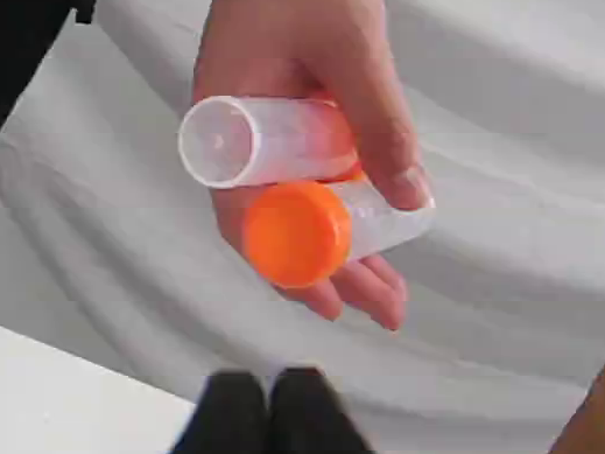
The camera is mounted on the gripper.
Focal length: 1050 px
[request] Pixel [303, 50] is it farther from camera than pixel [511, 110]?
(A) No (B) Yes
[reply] A
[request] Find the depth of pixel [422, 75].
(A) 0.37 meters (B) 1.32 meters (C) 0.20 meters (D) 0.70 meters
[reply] B
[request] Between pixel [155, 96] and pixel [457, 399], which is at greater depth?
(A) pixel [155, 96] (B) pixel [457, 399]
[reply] B
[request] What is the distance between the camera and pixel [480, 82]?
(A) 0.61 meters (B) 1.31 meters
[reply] B
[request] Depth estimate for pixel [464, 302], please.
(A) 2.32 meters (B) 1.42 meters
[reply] B
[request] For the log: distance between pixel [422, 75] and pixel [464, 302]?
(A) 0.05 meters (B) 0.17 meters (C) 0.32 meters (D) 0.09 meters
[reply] C
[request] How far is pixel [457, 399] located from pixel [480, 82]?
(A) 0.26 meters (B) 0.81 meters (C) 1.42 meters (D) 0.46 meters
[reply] D
